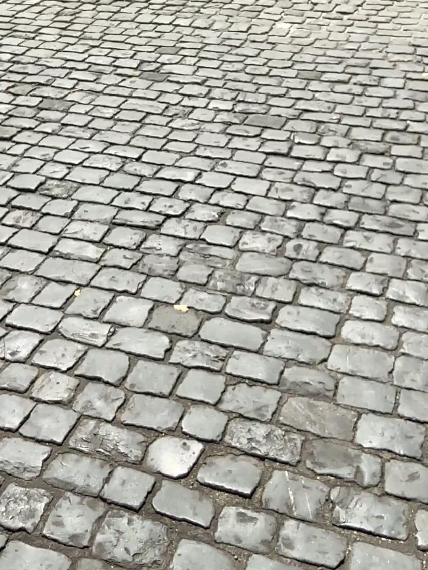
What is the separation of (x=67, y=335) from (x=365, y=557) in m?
1.06

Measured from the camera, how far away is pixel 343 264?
2691 mm

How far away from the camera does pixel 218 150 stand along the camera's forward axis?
3.37 m

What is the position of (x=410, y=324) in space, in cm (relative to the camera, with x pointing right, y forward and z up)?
(59, 244, -12)

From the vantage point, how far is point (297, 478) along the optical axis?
6.48 ft

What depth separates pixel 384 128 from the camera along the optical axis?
3.53 meters

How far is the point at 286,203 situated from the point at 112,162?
78cm

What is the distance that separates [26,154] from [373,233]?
4.97ft

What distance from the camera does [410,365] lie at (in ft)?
7.53

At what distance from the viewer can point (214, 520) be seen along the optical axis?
1875mm

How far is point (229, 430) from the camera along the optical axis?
6.89 ft

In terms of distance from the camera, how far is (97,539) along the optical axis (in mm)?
1826

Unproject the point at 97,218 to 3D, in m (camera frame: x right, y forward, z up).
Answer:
(-0.43, 2.94, 0.24)

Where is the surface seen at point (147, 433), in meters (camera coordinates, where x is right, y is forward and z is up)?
(-0.17, 2.09, -0.38)

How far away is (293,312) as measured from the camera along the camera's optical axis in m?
2.49

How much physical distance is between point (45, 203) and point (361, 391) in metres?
1.45
